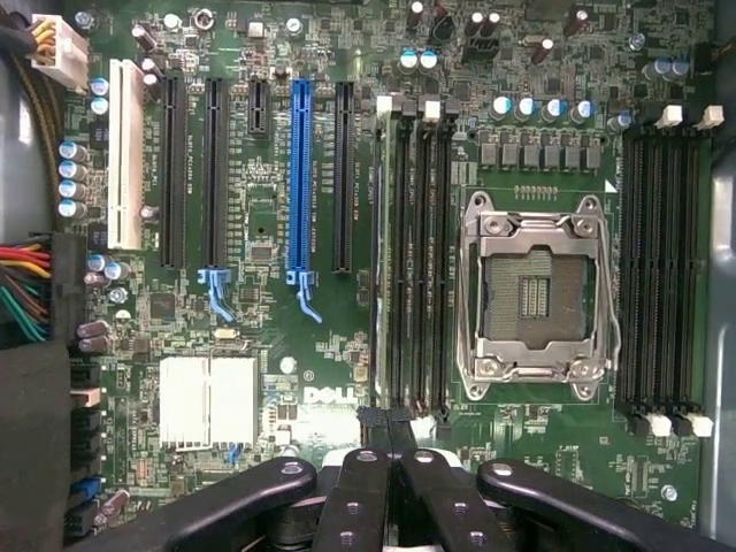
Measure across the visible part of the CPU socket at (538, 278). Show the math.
Real span: about 8.3 cm
Edge pixels: (538, 381), (539, 212)
Span in pixels = sqrt((539 - 538)^2 + (381 - 212)^2) = 169 px
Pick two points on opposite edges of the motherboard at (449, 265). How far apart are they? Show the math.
Real span: about 30.6 cm
Edge pixels: (87, 265), (706, 265)
Span in pixels = 706 - 87 = 619 px
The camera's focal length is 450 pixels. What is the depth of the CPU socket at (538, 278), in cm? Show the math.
Depth = focal length * real span / span in pixels = 450 * 8.3 / 169 = 22.1 cm
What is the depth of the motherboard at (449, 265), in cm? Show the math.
Depth = focal length * real span / span in pixels = 450 * 30.6 / 619 = 22.2 cm
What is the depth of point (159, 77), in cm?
21.3
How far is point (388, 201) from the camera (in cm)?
21.9
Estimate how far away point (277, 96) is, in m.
0.22
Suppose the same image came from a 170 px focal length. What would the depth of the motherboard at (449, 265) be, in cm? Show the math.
Depth = focal length * real span / span in pixels = 170 * 30.6 / 619 = 8.4 cm
